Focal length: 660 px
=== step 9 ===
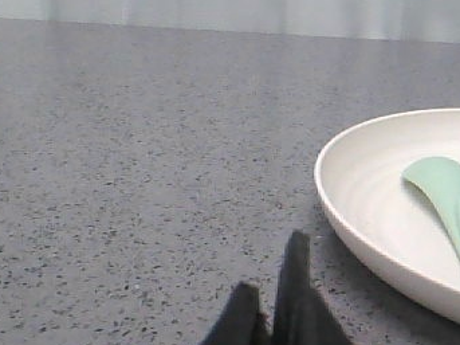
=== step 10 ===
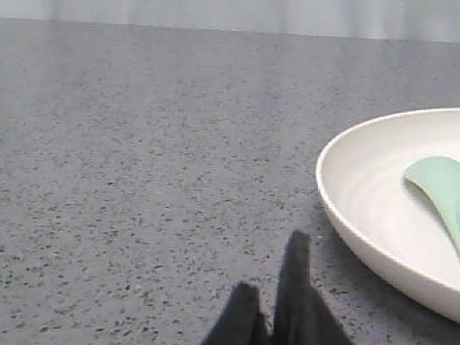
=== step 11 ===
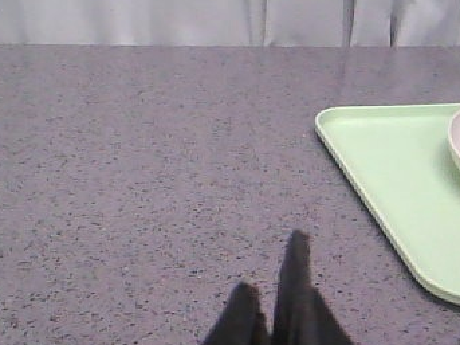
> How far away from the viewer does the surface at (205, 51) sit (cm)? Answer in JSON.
{"estimate_cm": 74.5}
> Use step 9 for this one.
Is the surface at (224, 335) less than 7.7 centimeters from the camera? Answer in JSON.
{"estimate": false}
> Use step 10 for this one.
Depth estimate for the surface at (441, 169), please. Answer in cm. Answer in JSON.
{"estimate_cm": 34.2}
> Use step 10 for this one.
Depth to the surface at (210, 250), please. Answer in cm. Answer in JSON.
{"estimate_cm": 30.4}
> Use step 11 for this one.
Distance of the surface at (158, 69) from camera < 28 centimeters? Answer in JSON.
{"estimate": false}
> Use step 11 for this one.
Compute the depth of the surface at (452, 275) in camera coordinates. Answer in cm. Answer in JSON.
{"estimate_cm": 40.7}
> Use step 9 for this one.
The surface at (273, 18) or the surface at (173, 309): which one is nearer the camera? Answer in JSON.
{"estimate": "surface at (173, 309)"}
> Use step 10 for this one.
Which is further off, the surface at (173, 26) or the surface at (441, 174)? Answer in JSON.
{"estimate": "surface at (173, 26)"}
